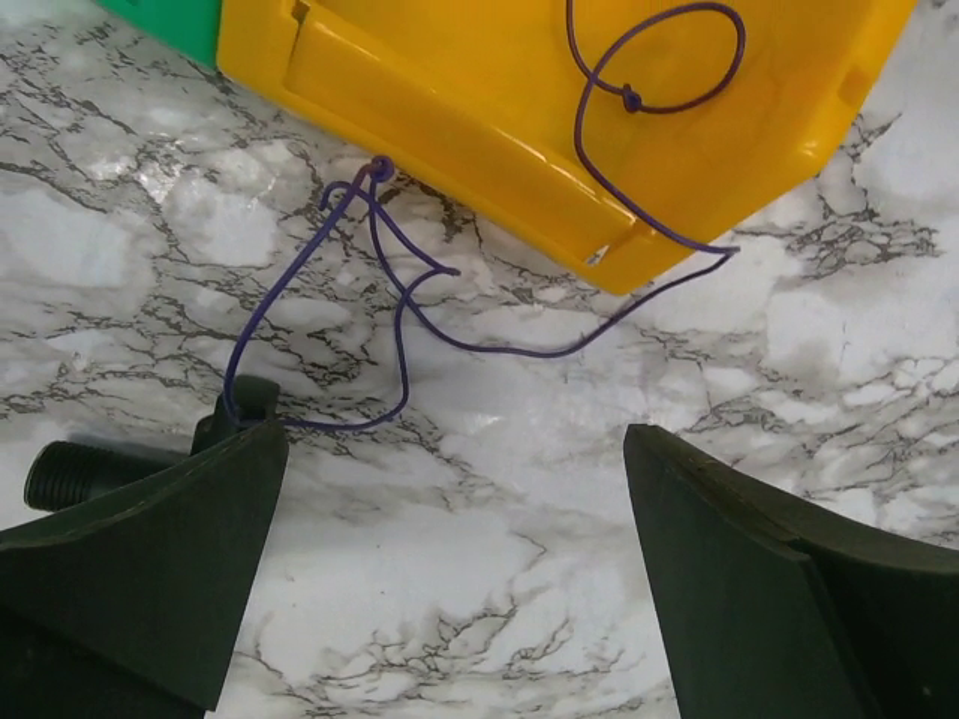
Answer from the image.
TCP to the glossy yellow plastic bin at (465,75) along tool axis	0.10 metres.
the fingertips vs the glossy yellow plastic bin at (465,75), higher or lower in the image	Lower.
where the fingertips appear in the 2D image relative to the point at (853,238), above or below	Below.
